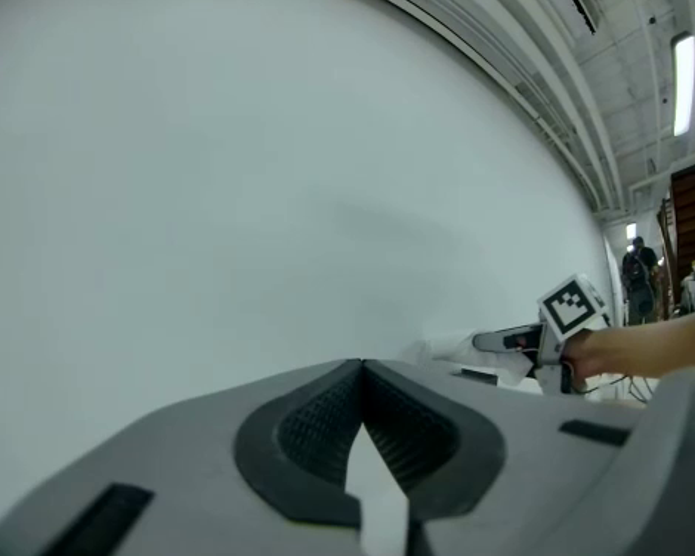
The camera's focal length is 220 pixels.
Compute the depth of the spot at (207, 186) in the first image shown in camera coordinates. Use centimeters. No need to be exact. approx. 28 centimetres
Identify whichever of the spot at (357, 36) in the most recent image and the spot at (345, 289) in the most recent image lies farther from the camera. the spot at (357, 36) in the most recent image
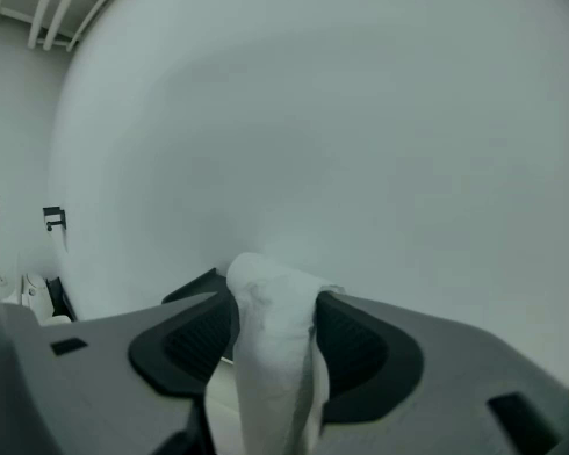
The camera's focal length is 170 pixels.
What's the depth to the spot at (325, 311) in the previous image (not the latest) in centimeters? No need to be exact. approx. 33 centimetres
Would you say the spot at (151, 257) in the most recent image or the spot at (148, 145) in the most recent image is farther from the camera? the spot at (151, 257) in the most recent image
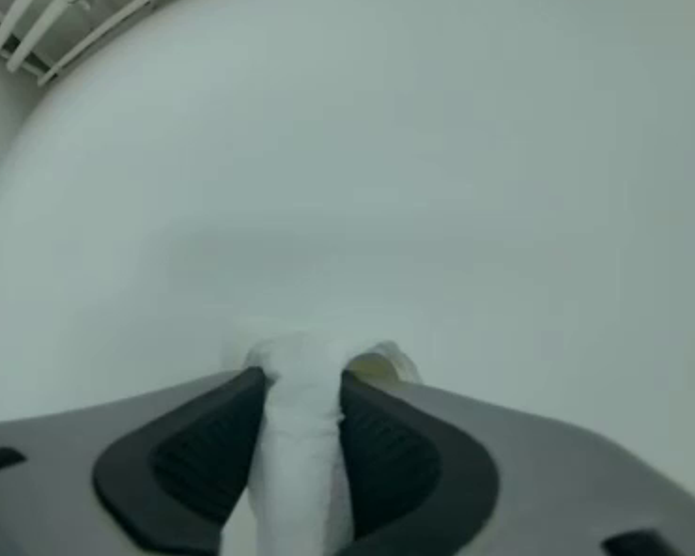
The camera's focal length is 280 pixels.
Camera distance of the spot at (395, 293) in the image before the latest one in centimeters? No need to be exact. approx. 16 centimetres
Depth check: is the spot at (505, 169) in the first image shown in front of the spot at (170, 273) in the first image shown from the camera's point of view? no
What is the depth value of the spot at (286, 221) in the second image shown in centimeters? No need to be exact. approx. 18 centimetres
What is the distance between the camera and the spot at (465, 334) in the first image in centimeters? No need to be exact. approx. 36 centimetres
